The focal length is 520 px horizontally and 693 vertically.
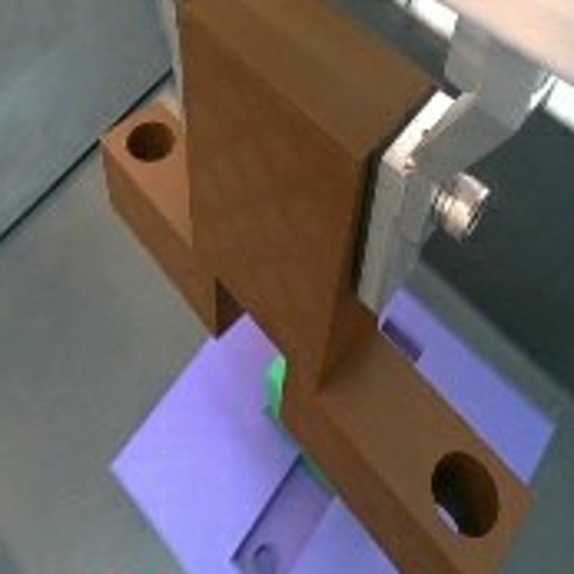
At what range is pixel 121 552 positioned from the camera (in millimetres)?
397

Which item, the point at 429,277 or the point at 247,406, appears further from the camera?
the point at 429,277

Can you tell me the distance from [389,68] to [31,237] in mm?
471

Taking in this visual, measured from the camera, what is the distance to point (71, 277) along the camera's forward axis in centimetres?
48.6

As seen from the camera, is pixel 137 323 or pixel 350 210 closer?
pixel 350 210

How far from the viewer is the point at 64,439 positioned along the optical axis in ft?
1.406

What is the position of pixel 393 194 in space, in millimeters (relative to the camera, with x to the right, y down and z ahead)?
(21, -14, 106)

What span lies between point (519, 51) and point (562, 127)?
0.345 metres

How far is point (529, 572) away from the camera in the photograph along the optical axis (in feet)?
1.310

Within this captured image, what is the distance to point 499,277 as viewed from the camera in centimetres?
45.3

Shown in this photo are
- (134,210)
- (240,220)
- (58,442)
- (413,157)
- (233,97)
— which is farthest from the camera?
(58,442)

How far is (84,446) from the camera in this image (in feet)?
1.401

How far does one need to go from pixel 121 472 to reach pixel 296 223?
291 mm

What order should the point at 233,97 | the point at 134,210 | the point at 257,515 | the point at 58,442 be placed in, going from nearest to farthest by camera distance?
the point at 233,97 < the point at 134,210 < the point at 257,515 < the point at 58,442

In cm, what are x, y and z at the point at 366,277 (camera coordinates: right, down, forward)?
(1.9, -0.2, 12.6)

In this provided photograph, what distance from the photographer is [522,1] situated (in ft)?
0.225

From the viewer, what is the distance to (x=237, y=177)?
139mm

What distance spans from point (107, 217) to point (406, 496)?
435mm

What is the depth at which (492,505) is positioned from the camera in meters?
0.152

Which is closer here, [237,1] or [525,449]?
[237,1]

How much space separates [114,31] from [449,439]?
516 mm

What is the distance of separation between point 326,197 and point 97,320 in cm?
40.2

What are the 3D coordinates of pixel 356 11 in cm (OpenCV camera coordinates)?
(5.8, -17.2, 43.4)
